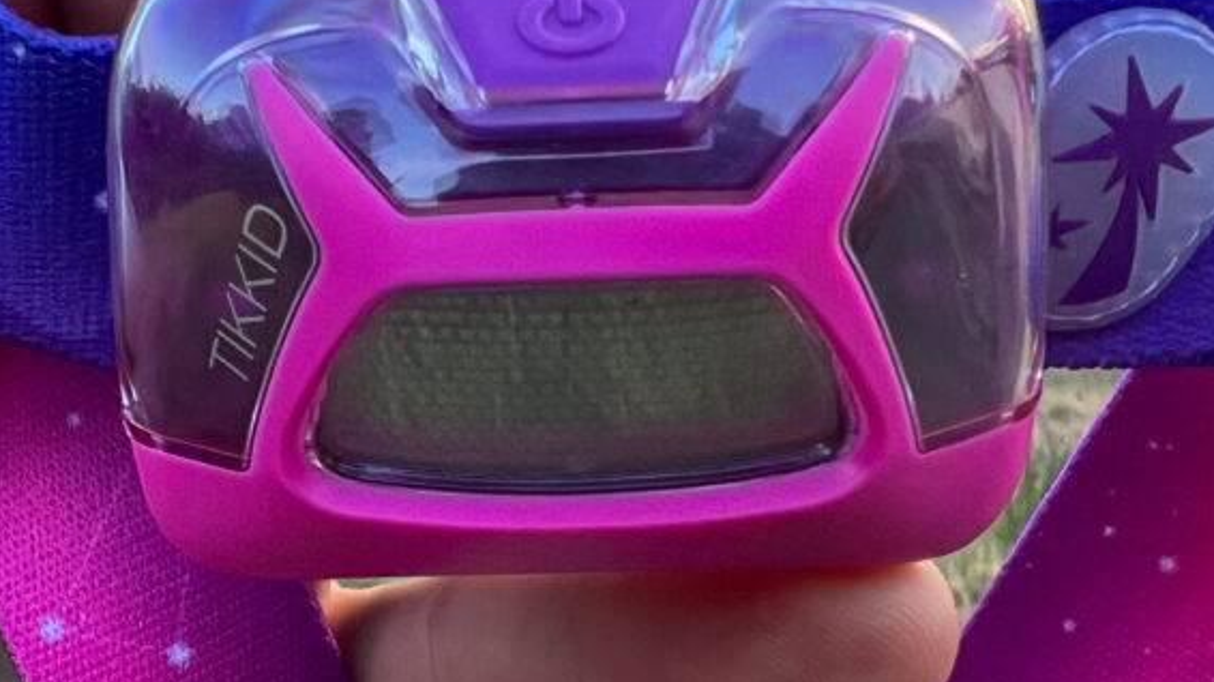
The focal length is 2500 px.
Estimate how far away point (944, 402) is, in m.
0.16
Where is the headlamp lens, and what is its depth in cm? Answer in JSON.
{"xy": [582, 389], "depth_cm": 16.0}
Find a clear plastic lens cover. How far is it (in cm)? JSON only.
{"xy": [573, 106], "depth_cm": 15.6}
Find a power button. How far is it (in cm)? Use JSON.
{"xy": [571, 24], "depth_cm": 16.0}
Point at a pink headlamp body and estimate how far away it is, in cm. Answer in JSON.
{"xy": [580, 234], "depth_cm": 15.4}
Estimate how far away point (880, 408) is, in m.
0.16
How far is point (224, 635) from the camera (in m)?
0.24
